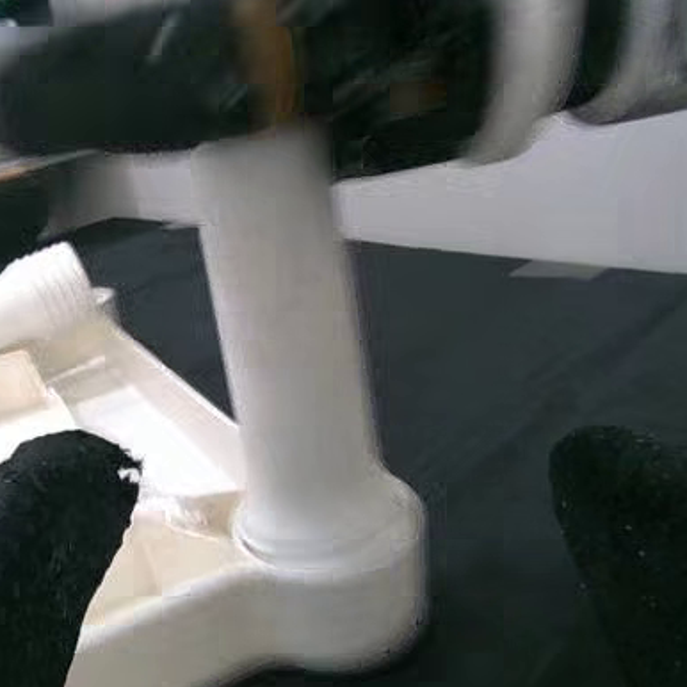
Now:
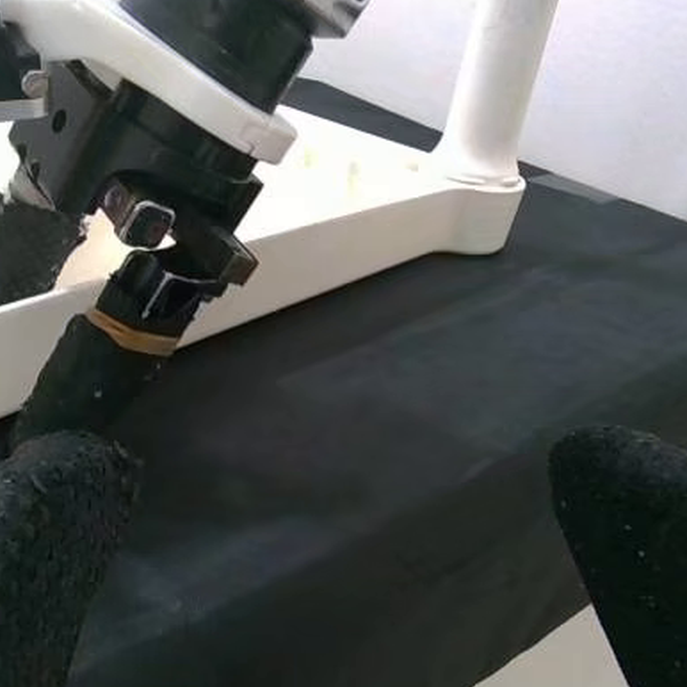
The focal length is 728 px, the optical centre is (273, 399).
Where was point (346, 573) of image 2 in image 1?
out of view
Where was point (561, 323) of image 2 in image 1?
hidden
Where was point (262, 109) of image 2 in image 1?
moved
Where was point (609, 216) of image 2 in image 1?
[601, 292]
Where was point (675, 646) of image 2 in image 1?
on the gripper
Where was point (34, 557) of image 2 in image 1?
on the gripper
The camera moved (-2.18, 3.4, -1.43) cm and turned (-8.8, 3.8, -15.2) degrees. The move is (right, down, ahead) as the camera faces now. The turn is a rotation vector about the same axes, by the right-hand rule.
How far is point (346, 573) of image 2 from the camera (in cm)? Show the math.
Match in image 1: out of view, so can't triangulate
Estimated depth ≈ 18.9 cm
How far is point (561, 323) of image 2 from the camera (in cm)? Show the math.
Match in image 1: hidden, so can't triangulate
Estimated depth ≈ 31.1 cm
